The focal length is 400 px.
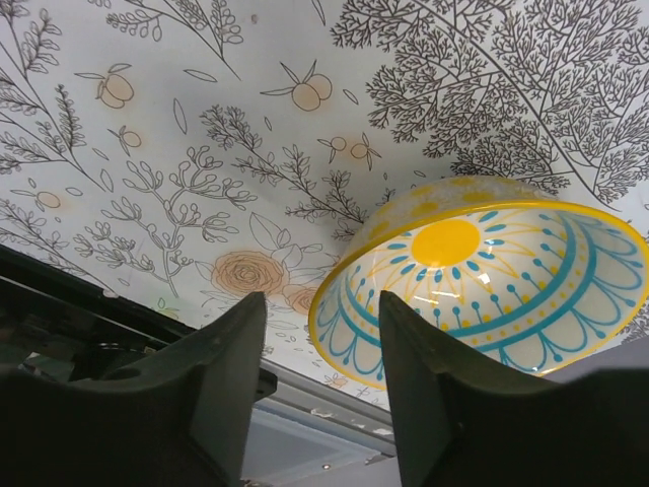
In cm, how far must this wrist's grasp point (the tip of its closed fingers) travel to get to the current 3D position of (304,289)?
7.4

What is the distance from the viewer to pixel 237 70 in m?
0.14

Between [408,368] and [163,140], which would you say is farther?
[163,140]

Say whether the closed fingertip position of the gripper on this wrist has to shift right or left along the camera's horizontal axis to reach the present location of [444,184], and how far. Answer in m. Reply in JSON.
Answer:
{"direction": "right", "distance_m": 0.042}

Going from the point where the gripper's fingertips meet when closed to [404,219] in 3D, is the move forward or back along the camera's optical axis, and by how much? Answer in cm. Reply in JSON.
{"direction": "back", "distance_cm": 3.0}

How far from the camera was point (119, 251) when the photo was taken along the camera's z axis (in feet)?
0.65

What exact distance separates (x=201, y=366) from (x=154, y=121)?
0.354 feet

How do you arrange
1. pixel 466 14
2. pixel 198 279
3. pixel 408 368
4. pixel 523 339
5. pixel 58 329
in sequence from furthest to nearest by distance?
1. pixel 58 329
2. pixel 198 279
3. pixel 523 339
4. pixel 466 14
5. pixel 408 368

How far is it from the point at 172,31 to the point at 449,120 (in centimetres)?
10.1

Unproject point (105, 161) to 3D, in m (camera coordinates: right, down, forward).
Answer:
(-0.089, -0.035, 0.160)

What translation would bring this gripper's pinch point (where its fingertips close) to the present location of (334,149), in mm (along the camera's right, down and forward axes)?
(5, -58, 10)

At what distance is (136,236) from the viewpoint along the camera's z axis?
0.627 feet

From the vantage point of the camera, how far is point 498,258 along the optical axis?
188 millimetres

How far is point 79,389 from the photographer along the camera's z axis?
4.2 centimetres

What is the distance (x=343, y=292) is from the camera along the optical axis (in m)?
0.17

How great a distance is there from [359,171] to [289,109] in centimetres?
3.9

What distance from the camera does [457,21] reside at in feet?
0.41

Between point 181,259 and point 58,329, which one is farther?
point 58,329

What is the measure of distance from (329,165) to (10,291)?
0.19 metres

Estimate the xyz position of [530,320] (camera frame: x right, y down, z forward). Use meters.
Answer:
(0.096, 0.034, 0.185)

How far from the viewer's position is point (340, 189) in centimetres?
17.3

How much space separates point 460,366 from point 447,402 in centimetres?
1.6

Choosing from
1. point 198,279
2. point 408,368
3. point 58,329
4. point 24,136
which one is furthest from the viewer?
point 58,329

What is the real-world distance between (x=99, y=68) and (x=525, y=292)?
198mm

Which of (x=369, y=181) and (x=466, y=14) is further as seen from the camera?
(x=369, y=181)

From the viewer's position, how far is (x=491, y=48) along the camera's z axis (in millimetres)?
132

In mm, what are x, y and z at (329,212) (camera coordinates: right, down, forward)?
(2, -16, 182)
